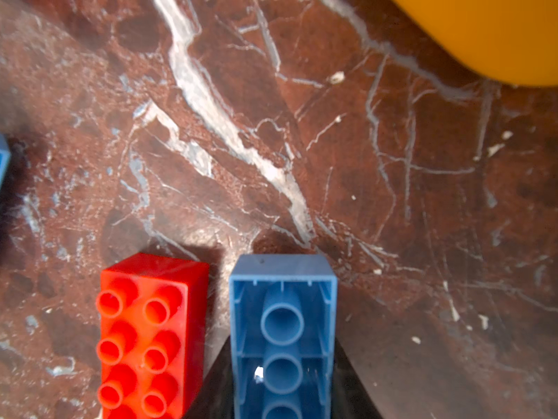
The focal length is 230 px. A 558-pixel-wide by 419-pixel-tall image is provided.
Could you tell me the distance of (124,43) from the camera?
0.09m

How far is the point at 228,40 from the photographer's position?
8.5 centimetres

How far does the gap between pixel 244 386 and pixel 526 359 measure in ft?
0.35

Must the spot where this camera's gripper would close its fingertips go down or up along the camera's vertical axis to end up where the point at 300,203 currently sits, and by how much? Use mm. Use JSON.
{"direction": "up", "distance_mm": 53}

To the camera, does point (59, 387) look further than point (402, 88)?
Yes

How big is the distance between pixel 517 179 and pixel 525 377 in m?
0.07

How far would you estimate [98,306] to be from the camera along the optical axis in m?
0.08

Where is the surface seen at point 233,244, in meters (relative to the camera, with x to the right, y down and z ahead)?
(-0.019, 0.013, 0.095)

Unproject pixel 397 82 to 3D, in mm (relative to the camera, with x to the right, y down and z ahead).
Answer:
(41, -41, 82)

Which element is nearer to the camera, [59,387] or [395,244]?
[395,244]

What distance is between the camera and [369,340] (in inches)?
3.74

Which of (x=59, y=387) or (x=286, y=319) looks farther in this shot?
(x=59, y=387)

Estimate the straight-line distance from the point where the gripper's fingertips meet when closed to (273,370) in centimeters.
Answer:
1.9

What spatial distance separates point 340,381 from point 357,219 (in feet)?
0.16

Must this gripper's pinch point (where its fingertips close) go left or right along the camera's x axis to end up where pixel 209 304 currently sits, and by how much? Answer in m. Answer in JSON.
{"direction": "left", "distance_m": 0.028}

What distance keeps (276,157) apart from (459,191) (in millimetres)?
67

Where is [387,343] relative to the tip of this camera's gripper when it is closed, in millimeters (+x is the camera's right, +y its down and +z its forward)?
(45, -1, 0)

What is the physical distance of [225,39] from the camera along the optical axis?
8.5 centimetres

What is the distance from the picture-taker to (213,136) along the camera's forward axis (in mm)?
90

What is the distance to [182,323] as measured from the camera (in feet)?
0.27

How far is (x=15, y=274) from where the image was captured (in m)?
0.11

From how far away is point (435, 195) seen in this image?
0.280 ft

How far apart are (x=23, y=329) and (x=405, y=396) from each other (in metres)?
0.17

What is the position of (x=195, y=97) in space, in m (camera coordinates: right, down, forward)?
(-0.031, -0.039, 0.088)
